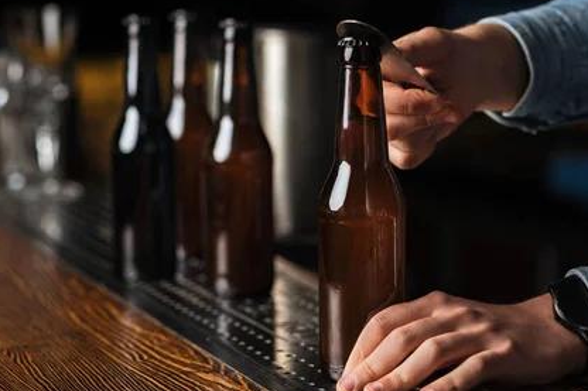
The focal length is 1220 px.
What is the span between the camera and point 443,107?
42.2 inches

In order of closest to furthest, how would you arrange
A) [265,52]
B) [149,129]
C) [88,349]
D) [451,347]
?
[451,347] → [88,349] → [149,129] → [265,52]

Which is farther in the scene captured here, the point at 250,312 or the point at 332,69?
the point at 332,69

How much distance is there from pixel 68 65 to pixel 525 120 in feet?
3.68

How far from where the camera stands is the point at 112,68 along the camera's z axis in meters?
3.82

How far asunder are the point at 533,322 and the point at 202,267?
0.58 m

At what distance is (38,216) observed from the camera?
1.86 metres

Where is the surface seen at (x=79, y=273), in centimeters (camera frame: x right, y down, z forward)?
(-25, 9, 145)

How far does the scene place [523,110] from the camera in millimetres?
1306

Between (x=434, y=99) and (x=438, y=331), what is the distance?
0.23 m

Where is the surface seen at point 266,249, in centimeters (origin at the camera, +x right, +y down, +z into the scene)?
(-3, 6, 128)

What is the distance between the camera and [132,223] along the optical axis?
139 cm

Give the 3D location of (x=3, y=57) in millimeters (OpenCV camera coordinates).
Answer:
(-513, -244, 2169)

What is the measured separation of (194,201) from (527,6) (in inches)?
101

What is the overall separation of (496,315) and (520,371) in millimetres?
47

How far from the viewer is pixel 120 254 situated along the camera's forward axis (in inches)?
55.2

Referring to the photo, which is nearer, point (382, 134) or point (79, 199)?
point (382, 134)

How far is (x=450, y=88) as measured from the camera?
1185 millimetres

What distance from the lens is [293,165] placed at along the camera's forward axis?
1757 millimetres

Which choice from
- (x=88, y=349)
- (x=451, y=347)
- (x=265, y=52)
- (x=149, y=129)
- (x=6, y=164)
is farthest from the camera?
(x=6, y=164)

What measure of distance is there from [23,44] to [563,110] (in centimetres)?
117

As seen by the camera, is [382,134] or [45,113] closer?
[382,134]

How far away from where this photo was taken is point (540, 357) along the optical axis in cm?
92
